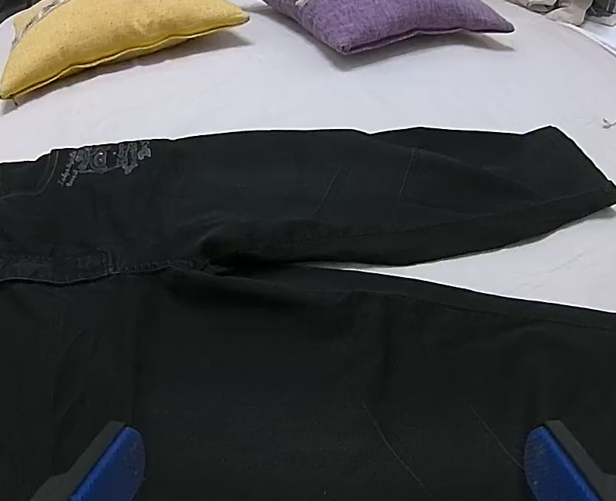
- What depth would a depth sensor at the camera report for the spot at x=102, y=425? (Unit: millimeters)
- approximately 281 mm
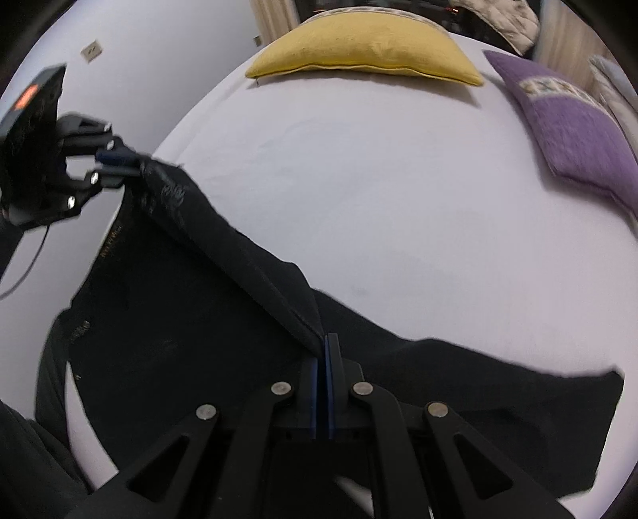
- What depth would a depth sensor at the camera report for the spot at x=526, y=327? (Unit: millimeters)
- approximately 164 mm
